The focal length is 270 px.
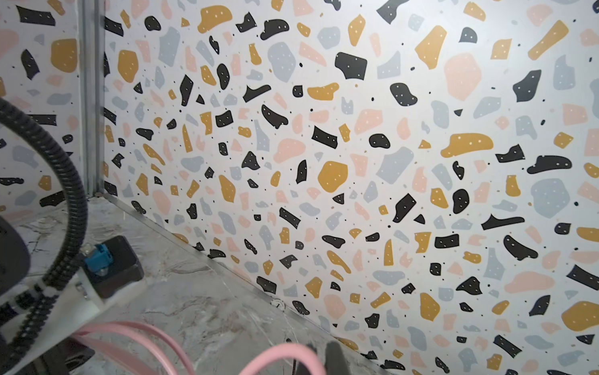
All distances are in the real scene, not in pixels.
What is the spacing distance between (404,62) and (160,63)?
1.614 ft

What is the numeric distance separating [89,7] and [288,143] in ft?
1.558

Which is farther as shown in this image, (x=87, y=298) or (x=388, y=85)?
(x=388, y=85)

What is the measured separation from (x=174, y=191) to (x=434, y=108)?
60.9 cm

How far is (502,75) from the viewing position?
0.393 metres

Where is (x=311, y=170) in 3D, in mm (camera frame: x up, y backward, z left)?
(30, -549, -27)

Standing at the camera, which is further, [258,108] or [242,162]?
[242,162]

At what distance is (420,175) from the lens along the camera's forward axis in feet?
1.549

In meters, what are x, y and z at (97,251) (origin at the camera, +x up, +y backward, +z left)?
(-0.044, -0.205, 0.144)

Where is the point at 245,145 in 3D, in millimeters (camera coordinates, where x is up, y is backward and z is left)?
(81, -589, 111)

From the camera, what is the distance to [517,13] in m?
0.371

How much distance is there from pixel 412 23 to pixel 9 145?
795mm

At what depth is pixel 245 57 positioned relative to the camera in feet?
1.753

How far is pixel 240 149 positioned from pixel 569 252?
24.71 inches

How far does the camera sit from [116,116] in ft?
2.276

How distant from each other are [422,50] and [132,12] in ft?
1.862

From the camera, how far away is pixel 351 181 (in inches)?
20.65

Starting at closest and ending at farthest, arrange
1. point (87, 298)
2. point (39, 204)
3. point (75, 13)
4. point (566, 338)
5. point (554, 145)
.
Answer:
point (87, 298) < point (554, 145) < point (566, 338) < point (75, 13) < point (39, 204)

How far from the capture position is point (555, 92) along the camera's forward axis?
37.3 cm

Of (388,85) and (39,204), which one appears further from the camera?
(39,204)

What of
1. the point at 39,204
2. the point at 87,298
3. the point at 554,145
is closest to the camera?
the point at 87,298

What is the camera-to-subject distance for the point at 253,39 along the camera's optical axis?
519 millimetres

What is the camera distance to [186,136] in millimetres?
637
